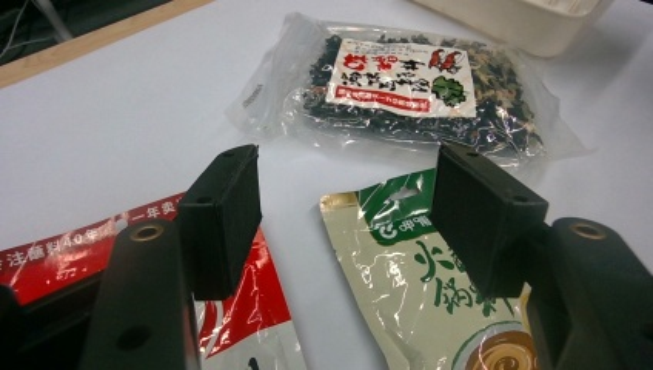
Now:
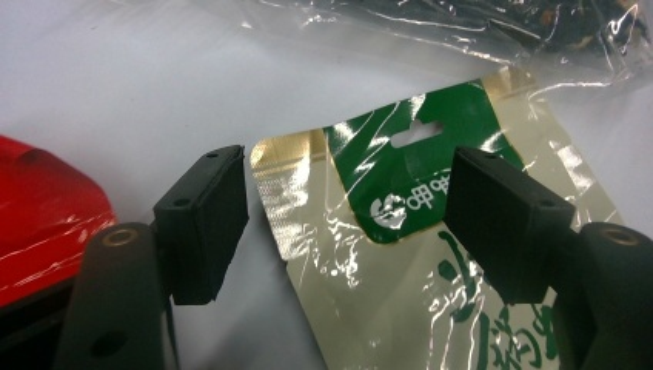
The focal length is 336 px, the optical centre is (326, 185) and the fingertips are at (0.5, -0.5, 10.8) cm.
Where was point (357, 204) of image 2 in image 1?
[372, 228]
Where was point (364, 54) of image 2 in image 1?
[376, 157]
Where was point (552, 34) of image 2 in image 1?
[478, 142]
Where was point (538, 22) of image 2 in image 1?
[468, 137]
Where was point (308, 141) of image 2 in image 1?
[347, 196]
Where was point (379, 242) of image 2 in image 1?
[384, 245]
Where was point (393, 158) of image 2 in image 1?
[393, 205]
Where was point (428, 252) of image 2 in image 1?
[409, 249]
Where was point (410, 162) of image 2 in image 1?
[402, 207]
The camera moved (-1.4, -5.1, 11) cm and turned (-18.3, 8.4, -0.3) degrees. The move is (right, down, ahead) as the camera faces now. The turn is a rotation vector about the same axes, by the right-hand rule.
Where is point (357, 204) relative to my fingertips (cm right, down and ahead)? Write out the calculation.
In image 1: (372, 228)
Lens distortion: small
Corrected for the turn = (372, 228) rotated by (18.3, -8.4, 0.3) degrees = (322, 120)
Parallax in y = 120 - 204 = -84 px
Pixels from centre = 120 - 185 = -65 px
Depth = (focal length * move down - pixels from centre * move ahead) / parallax = (336 * (-5.1) - (-65) * 11) / (-84) = (-1713.6 - (-715)) / (-84) = -998.6 / (-84) = 11.9 cm
Right of the camera = (x - centre x) * depth / focal length = (357 - 326) * 11.9 / 336 = 1.1 cm
Down from the camera = (y - centre y) * depth / focal length = (204 - 185) * 11.9 / 336 = 0.7 cm
From the fingertips = (right, down, depth) - fingertips = (1.1, 0.7, 11.9) - (0.5, -0.5, 10.8) = (0.6, 1.2, 1.1) cm
Between the fingers? maybe
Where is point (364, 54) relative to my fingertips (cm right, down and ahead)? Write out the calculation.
In image 1: (376, 157)
Lens distortion: small
Corrected for the turn = (376, 157) rotated by (18.3, -8.4, 0.3) degrees = (328, 43)
Parallax in x = 328 - 364 = -36 px
Pixels from centre = 328 - 326 = 2 px
Depth = (focal length * move right - pixels from centre * move ahead) / parallax = (336 * (-1.4) - 2 * 11) / (-36) = (-470.4 - 22) / (-36) = -492.4 / (-36) = 13.7 cm
Right of the camera = (x - centre x) * depth / focal length = (364 - 326) * 13.7 / 336 = 1.5 cm
Down from the camera = (y - centre y) * depth / focal length = (54 - 185) * 13.7 / 336 = -5.3 cm
From the fingertips = (right, down, depth) - fingertips = (1.5, -5.3, 13.7) - (0.5, -0.5, 10.8) = (1.0, -4.8, 2.9) cm
Between the fingers? no
